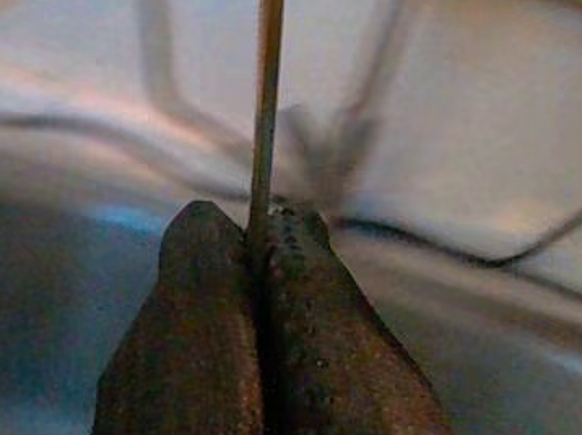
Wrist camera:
Estimate the distance between the camera and the spot at (143, 325).
6.8 cm, roughly.
What's the camera depth reading for the spot at (62, 142)?
Approximately 47.2 cm.
Find which of the spot at (28, 434) and the spot at (155, 143) lies farther from the camera.
That's the spot at (155, 143).
The spot at (433, 205) or the spot at (251, 292): which one is farther away from the camera?
The spot at (433, 205) lies farther out.
What's the 3D distance the spot at (251, 292) to the spot at (233, 292)?
About 0.5 cm apart.
Distance of the spot at (233, 292) from the lens?
Roughly 7.1 cm from the viewpoint.
Any idea how far the spot at (433, 205) is from the spot at (143, 325)?
Estimated: 47.2 cm.
what's the real distance the spot at (62, 142) to the spot at (155, 143)
My estimate is 7.1 cm.
